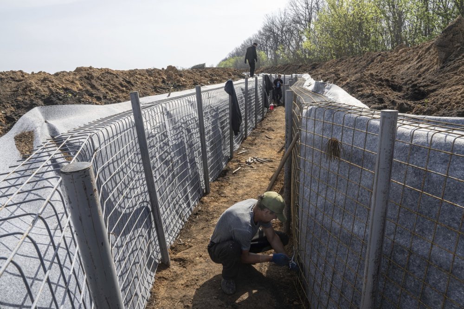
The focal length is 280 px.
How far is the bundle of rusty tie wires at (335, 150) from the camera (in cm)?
217.0
